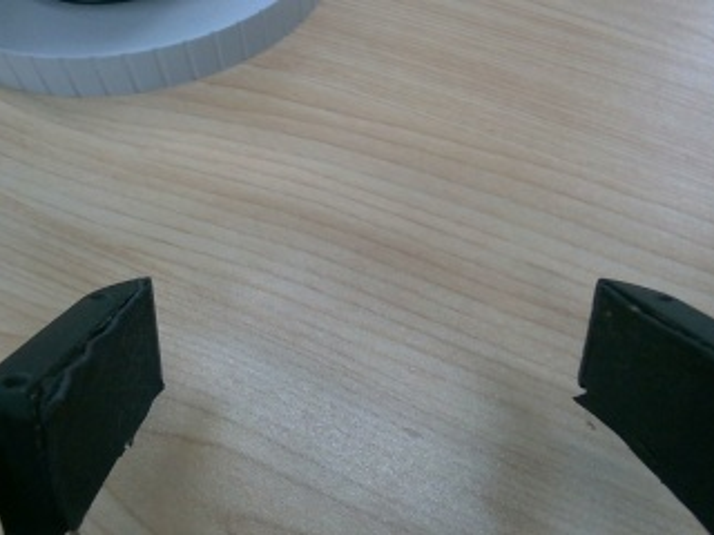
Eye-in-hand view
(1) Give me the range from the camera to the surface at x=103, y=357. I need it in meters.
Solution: 0.068 m.
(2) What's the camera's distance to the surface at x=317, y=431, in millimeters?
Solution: 109 mm.
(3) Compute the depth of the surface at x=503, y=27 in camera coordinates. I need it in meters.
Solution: 0.191 m.
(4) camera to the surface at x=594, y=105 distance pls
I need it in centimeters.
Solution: 16.9 cm.
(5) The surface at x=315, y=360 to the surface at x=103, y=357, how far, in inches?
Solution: 2.2 in.
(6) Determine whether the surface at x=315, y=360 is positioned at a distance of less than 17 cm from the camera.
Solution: Yes.
